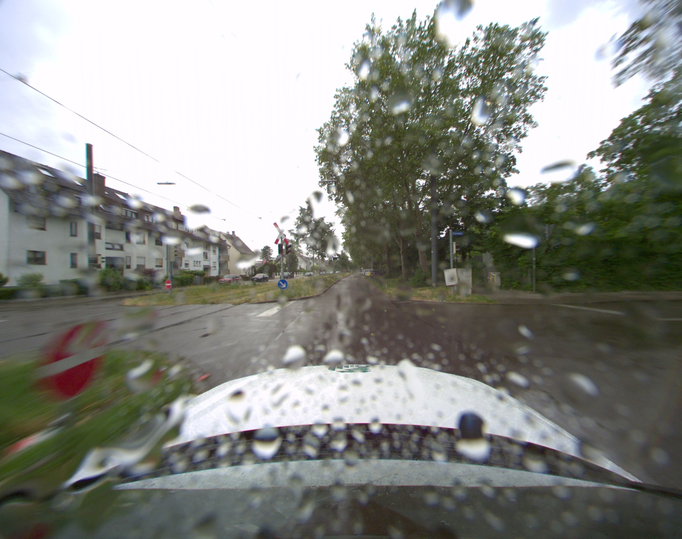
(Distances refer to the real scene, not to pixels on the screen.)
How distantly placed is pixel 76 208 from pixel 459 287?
107 feet

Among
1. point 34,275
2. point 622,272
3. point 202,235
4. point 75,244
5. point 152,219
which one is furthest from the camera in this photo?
point 202,235

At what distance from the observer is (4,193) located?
60.6ft

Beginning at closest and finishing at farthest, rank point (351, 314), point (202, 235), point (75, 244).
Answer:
1. point (351, 314)
2. point (75, 244)
3. point (202, 235)

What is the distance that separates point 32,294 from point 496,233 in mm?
29909

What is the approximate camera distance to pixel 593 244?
42.8 feet

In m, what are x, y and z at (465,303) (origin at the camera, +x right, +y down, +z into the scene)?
(5.73, 1.69, 12.19)

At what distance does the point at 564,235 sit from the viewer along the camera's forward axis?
1383 cm

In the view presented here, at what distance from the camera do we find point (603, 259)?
13143 mm

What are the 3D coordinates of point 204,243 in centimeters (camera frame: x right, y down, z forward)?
(-2389, -411, 4305)

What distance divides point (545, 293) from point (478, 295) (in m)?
3.60

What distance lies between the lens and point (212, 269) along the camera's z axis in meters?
45.6

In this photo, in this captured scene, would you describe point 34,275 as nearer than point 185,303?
No

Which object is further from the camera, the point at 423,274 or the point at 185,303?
the point at 423,274

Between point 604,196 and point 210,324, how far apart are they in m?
19.0

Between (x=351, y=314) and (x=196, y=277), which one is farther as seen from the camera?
(x=196, y=277)

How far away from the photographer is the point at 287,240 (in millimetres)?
14414

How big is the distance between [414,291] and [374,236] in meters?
31.4

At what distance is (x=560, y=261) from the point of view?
13.4 meters

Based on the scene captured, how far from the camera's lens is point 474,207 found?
21747mm

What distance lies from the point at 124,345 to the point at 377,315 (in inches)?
286

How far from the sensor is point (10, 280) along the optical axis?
56.6ft

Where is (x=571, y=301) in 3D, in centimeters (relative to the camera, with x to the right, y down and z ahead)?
(1006, 148, 1139)
